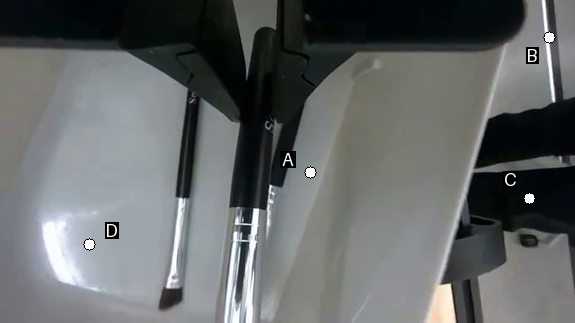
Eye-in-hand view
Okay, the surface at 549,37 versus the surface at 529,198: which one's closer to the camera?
the surface at 529,198

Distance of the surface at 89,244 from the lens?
around 4.8 inches

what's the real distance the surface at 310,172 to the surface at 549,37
around 73.6 inches

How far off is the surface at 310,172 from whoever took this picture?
around 5.7 inches

